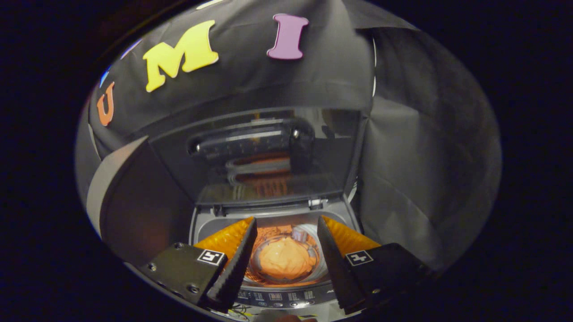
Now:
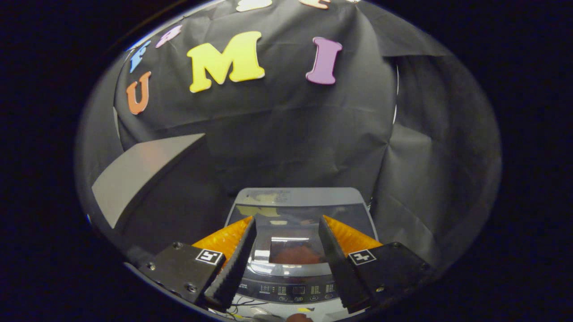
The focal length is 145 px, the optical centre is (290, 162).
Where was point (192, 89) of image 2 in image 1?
[148, 89]
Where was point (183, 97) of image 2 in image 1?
[141, 98]
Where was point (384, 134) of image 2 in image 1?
[364, 107]
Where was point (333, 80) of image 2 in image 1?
[299, 55]
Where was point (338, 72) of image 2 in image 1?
[305, 47]
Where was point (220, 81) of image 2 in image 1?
[173, 74]
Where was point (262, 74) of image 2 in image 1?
[216, 58]
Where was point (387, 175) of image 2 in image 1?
[371, 153]
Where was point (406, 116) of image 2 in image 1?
[387, 89]
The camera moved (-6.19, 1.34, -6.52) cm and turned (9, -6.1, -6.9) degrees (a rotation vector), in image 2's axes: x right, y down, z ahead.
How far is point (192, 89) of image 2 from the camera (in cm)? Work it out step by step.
In image 1: (148, 89)
Lens distortion: too large to triangulate
Depth ≈ 47.4 cm
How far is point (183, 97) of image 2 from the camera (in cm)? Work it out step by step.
In image 1: (141, 98)
Lens distortion: too large to triangulate
Depth ≈ 49.3 cm
